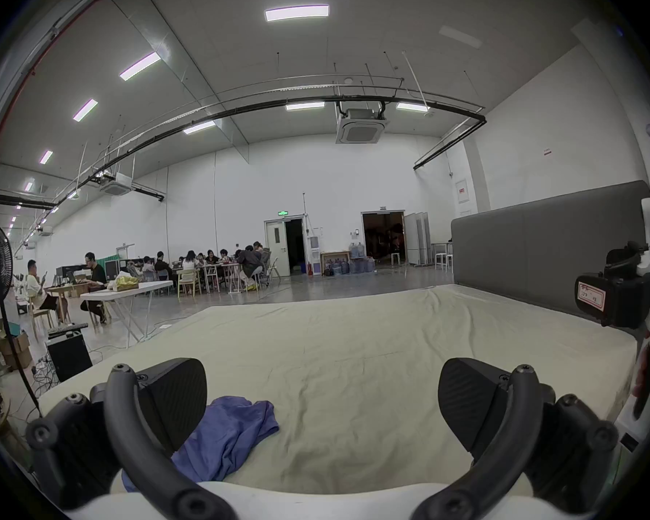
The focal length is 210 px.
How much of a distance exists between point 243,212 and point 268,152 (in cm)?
247.6

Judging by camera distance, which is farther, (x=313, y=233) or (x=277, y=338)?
(x=313, y=233)

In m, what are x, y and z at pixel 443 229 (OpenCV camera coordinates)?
(4.690, -1.198, 7.292)

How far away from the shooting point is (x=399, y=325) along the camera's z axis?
0.84 metres

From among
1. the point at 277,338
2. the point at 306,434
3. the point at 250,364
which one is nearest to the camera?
the point at 306,434

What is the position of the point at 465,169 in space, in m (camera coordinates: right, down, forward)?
(5.392, -3.415, 6.228)

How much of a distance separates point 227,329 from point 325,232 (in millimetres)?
6391

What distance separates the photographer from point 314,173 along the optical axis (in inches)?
278.89

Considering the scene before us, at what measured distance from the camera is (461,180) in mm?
6614

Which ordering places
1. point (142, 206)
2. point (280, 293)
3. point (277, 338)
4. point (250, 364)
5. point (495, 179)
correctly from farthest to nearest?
point (142, 206) > point (495, 179) > point (280, 293) > point (277, 338) > point (250, 364)

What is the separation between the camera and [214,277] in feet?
17.00

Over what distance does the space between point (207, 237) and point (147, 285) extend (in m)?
6.87

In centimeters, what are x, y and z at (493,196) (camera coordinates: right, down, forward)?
(626.3, -234.1, 580.2)

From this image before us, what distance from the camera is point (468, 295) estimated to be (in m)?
1.06

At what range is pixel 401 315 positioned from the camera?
0.95 metres

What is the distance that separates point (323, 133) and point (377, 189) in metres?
3.00

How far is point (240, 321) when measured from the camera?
1.08 m

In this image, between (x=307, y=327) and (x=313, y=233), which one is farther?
(x=313, y=233)

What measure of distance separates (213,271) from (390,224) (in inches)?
246.38

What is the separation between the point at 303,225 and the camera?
7.16 m

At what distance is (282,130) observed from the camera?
252.84 inches

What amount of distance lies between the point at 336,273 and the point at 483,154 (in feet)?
24.08

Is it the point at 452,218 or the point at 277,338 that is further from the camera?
the point at 452,218
